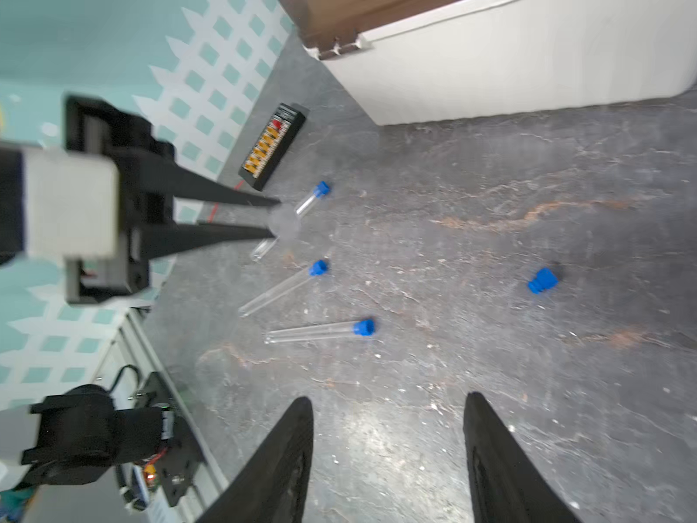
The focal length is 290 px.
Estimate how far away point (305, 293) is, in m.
0.384
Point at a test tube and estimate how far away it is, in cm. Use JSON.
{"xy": [317, 269], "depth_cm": 36.8}
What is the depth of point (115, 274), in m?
0.154
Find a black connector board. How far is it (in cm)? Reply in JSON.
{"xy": [279, 133], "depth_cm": 49.9}
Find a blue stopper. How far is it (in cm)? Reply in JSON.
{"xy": [546, 280], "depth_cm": 23.9}
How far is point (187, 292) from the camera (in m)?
0.530
